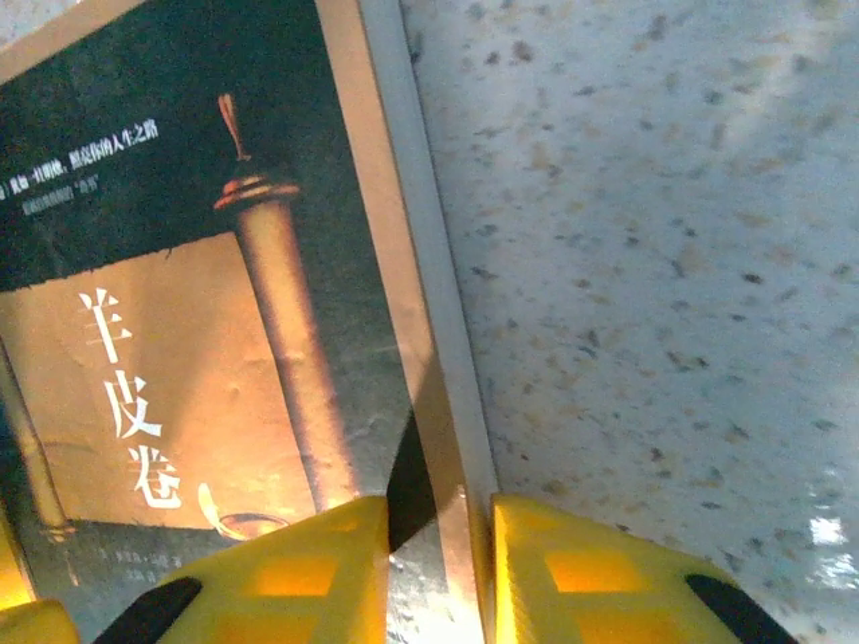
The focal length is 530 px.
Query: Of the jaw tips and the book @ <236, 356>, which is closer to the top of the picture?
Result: the book @ <236, 356>
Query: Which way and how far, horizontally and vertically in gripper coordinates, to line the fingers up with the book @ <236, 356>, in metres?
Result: left: 0.037 metres / up: 0.025 metres
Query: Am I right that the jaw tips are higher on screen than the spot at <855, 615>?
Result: yes
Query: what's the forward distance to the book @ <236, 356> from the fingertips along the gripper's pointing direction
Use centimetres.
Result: 1.6 centimetres
